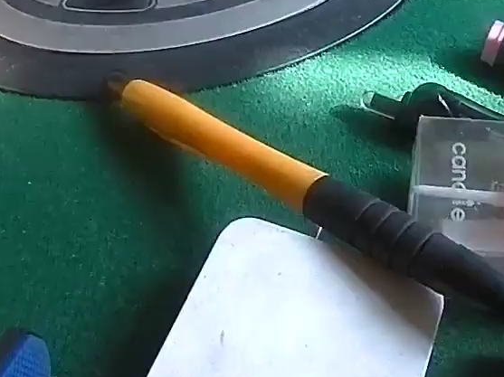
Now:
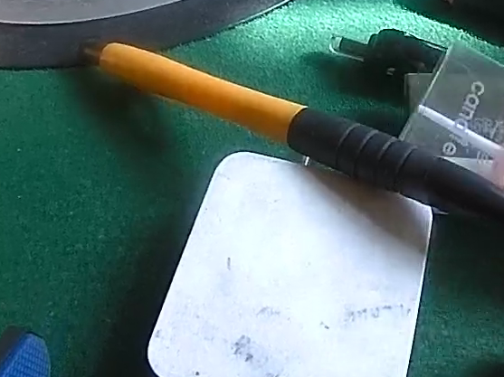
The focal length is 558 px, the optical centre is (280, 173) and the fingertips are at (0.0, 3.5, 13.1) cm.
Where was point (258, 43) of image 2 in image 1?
[286, 94]
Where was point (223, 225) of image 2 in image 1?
[222, 296]
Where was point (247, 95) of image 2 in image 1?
[265, 154]
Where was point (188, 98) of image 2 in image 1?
[205, 149]
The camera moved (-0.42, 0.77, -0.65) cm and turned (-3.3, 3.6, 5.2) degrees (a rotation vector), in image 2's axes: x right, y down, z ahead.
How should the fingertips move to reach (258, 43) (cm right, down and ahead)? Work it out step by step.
Match in image 1: (286, 94)
Lens distortion: too large to triangulate
Estimated depth ≈ 16.4 cm
Right of the camera = (x − centre x) × depth / focal length = (258 − 280) × 16.4 / 558 = -0.6 cm
Down from the camera = (y − centre y) × depth / focal length = (43 − 173) × 16.4 / 558 = -3.8 cm
Offset = (right, down, depth) − fingertips = (-0.6, -3.8, 16.4) − (0.0, 3.5, 13.1) = (-0.6, -7.3, 3.3) cm
Between the fingers? no
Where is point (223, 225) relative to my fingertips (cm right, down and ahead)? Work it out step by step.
Match in image 1: (222, 296)
Lens distortion: small
Corrected for the turn = (222, 296) rotated by (3.3, -3.6, -5.2) degrees = (197, 270)
Disparity in y = 270 − 225 = 45 px
Pixels from centre = 270 − 173 = 97 px
Depth = (focal length × move down − pixels from centre × move ahead) / disparity = (558 × 0.77 − 97 × (-0.65)) / 45 = (429.66 − (-63.05)) / 45 = 492.71 / 45 = 10.9 cm
Right of the camera = (x − centre x) × depth / focal length = (223 − 280) × 10.9 / 558 = -1.1 cm
Down from the camera = (y − centre y) × depth / focal length = (225 − 173) × 10.9 / 558 = 1.0 cm
Offset = (right, down, depth) − fingertips = (-1.1, 1.0, 10.9) − (0.0, 3.5, 13.1) = (-1.1, -2.5, -2.2) cm
Between the fingers? no
